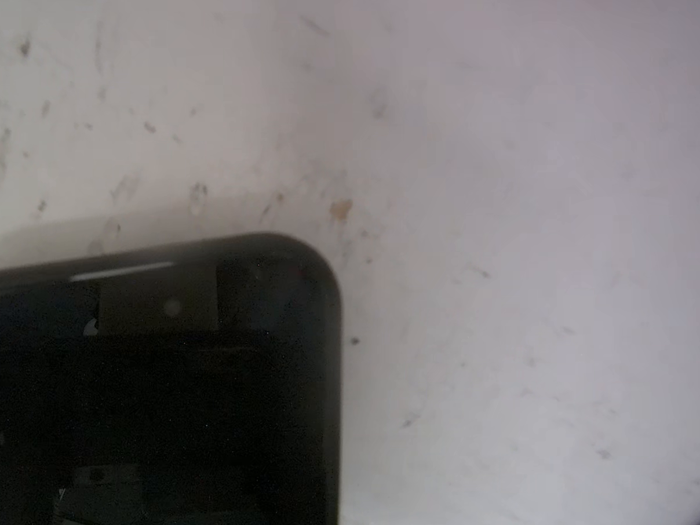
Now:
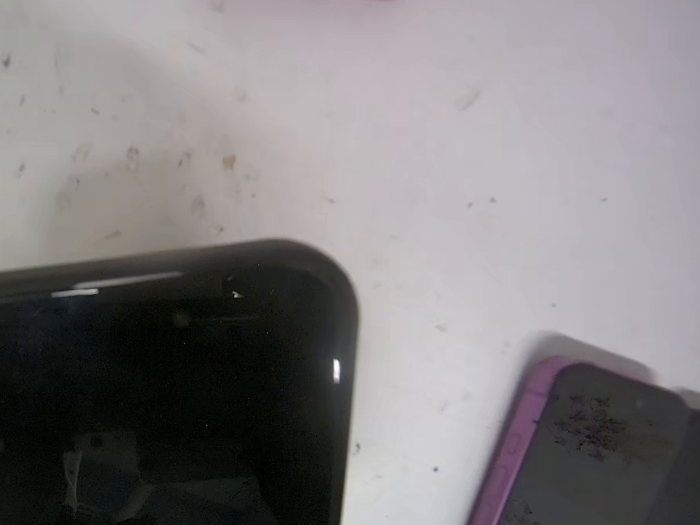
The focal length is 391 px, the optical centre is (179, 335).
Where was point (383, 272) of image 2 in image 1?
[538, 376]
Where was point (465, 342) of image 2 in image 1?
[634, 473]
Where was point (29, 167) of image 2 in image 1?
[52, 207]
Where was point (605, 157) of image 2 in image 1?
out of view
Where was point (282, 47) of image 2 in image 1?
[458, 31]
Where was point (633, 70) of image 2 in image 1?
out of view
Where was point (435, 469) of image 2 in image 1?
out of view
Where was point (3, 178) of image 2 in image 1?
[16, 220]
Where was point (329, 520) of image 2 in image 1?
on the gripper
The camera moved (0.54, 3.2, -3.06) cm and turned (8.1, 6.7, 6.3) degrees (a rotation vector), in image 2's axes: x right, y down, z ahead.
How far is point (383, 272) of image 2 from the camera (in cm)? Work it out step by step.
Same point in image 1: (538, 376)
Lens distortion: small
Corrected for the turn = (538, 376) rotated by (-8.1, -6.7, -6.3) degrees = (472, 392)
Disparity in y = 392 - 272 = 120 px
Pixels from centre = 392 - 335 = 57 px
Depth = (focal length * move down - pixels from centre * move ahead) / disparity = (391 * 3.2 - 57 * (-3.06)) / 120 = (1251.2 - (-174.42)) / 120 = 1425.62 / 120 = 11.9 cm
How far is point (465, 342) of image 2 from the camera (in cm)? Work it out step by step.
Same point in image 1: (634, 473)
Lens distortion: small, but non-square pixels can throw off triangulation
Depth by eye ≈ 13.5 cm
